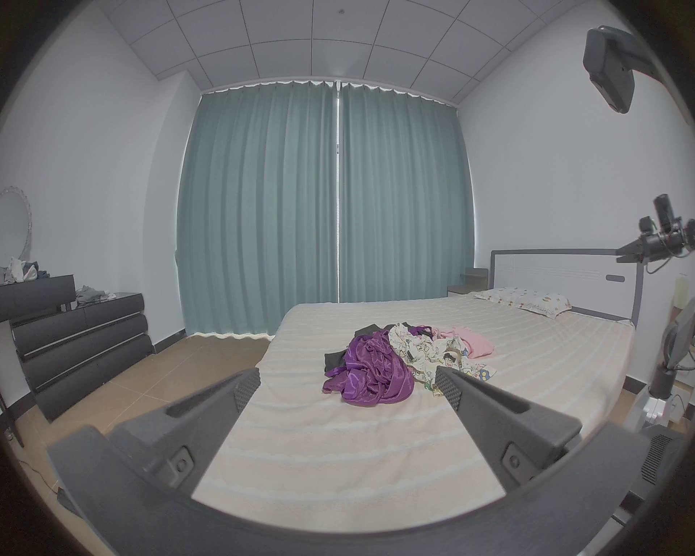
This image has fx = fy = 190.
Estimate depth: pixel (485, 285). Round it.
Answer: About 1.8 m from the camera.
Need depth of pixel (368, 108) from the camera. Round it.
Answer: About 1.6 m from the camera.
i need the depth for pixel (396, 159)
Round it.
Answer: It's about 1.7 m away.
Tell me how far into the scene pixel (384, 219) sits, measured from the camera. Round it.
Answer: It's about 1.8 m away.
As seen in the photo, which lies farther from the camera: pixel (480, 228) or pixel (295, 134)?
Answer: Pixel (480, 228) lies farther out.
Distance of pixel (323, 396) from the lens? Round it.
Answer: Roughly 0.4 m.
